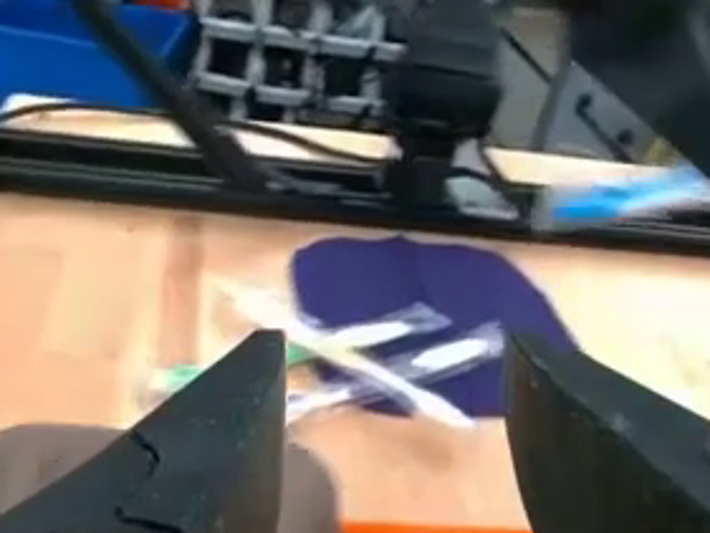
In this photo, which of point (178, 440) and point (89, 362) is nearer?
point (178, 440)

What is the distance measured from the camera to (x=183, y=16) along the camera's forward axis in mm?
2303

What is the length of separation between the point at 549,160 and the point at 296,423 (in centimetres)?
47.7

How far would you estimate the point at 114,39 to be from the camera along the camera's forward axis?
55.5 centimetres

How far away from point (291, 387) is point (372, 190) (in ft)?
0.79

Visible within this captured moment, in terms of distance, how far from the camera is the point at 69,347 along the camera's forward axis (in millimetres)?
478

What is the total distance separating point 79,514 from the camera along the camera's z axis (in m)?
0.06

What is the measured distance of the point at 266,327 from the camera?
1.717ft

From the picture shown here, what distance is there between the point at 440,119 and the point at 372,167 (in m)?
0.11

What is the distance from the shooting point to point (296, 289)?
1.881ft

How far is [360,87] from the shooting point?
2309 millimetres

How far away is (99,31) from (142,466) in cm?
54.0

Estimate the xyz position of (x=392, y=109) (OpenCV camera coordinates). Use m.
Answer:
(0.028, -0.120, 0.619)

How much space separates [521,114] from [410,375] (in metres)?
2.88

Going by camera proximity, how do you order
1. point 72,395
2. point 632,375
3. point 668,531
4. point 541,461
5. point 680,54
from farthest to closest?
1. point 632,375
2. point 72,395
3. point 680,54
4. point 541,461
5. point 668,531

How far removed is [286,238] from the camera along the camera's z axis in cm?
62.7

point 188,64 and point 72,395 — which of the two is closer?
point 72,395

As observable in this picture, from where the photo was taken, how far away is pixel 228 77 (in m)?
2.23

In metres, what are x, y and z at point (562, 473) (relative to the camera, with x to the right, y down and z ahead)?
(0.022, 0.022, 0.088)

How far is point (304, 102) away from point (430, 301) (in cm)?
173.8

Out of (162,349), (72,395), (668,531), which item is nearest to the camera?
(668,531)

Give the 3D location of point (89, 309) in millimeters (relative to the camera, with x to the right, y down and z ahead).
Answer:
(-169, 27, 512)

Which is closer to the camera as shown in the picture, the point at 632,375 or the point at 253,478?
the point at 253,478
